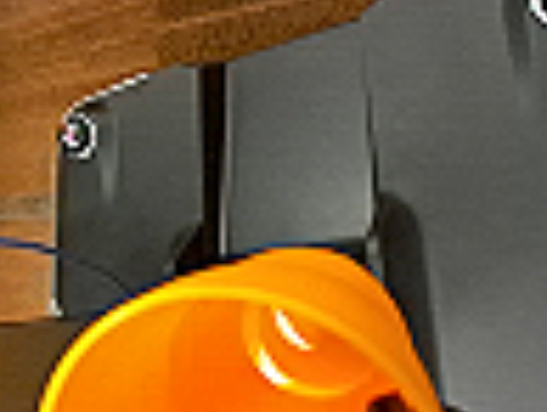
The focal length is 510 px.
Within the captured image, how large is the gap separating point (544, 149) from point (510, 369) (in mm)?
169

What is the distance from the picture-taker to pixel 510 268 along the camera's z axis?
37.4 cm

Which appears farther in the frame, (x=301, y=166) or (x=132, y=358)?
(x=301, y=166)

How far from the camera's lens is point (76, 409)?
115mm

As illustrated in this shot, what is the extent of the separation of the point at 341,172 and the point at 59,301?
14.80 inches

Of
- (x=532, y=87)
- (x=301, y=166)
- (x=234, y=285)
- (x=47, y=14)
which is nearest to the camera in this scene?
(x=234, y=285)

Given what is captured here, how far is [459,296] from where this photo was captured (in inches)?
15.30

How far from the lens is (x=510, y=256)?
0.38 metres

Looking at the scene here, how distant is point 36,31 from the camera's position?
44.12 inches

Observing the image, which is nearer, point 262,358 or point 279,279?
point 279,279

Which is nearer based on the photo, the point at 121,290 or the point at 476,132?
the point at 476,132

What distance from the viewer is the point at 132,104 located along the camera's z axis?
2.035 ft

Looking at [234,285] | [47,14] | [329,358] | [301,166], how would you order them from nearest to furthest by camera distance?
[234,285], [329,358], [301,166], [47,14]

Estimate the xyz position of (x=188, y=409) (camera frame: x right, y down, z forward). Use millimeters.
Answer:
(-23, 57, 147)

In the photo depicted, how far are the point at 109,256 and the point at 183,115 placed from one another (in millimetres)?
181

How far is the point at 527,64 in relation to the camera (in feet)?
1.26

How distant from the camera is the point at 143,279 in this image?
57.0 cm

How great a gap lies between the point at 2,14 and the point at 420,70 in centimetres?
108.0

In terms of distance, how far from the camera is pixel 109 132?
63.4cm

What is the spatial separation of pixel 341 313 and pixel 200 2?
89.7cm

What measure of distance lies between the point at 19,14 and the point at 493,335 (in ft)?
3.83

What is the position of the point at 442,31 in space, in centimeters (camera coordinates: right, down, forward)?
(14.6, -15.2, 42.4)

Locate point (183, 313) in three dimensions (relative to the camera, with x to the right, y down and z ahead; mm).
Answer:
(-23, 28, 137)
